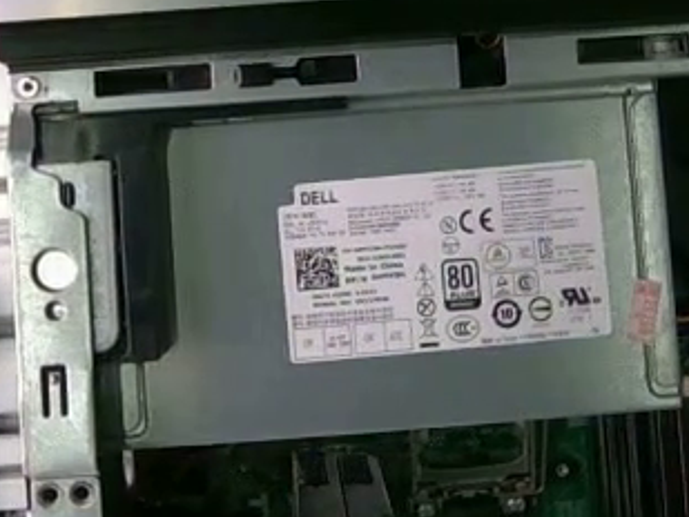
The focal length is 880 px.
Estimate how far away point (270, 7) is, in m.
0.204
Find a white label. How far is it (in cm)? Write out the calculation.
Pixel: (464, 259)
Endpoints: (283, 276), (603, 246)
Size in pixels = √((603 - 283)² + (276 - 246)²) = 321 px
Real size ≈ 7.7 cm
Distance from the camera = focal length × real size / size in pixels = 880 × 7.7 / 321 = 21.1 cm
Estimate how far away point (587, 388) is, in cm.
21.0
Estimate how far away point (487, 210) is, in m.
0.211
